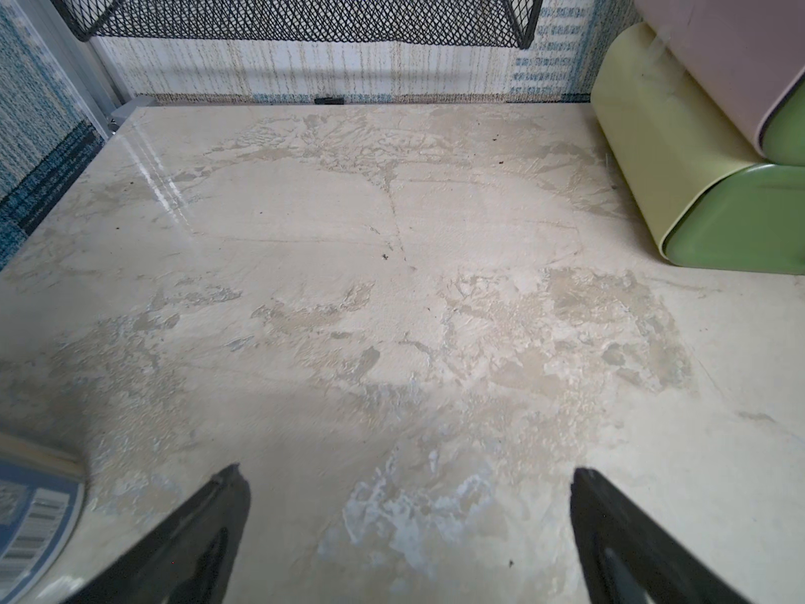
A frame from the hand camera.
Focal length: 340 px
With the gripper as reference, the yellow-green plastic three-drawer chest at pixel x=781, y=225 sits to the right.
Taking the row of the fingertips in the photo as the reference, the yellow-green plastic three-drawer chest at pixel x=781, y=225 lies above it.
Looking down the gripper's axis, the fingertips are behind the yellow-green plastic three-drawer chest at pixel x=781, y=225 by 12.3 cm.
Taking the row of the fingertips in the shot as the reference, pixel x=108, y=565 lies below it.
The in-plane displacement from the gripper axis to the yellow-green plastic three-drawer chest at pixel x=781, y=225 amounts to 20.9 cm right and 3.4 cm up.
